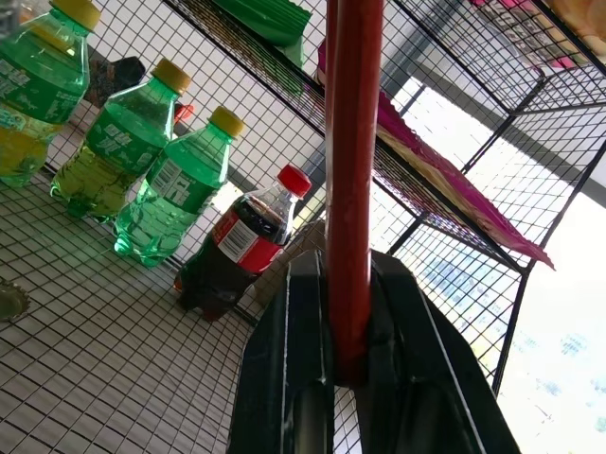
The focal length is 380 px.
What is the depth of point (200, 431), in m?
0.23
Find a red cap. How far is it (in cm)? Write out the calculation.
Pixel: (291, 177)
Endpoints: (283, 168), (306, 191)
Span in the image = sqrt((306 - 283)^2 + (191 - 168)^2) = 33 px
Physical span ≈ 2.9 cm
Depth = focal length * physical span / span in the image = 380 * 2.9 / 33 = 33.4 cm
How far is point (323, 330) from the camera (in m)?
0.07
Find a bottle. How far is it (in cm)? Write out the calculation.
Pixel: (187, 172)
Endpoints: (132, 253), (231, 113)
Span in the image = sqrt((231 - 132)^2 + (253 - 113)^2) = 171 px
Physical span ≈ 14.8 cm
Depth = focal length * physical span / span in the image = 380 * 14.8 / 171 = 32.9 cm
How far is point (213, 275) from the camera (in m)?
0.31
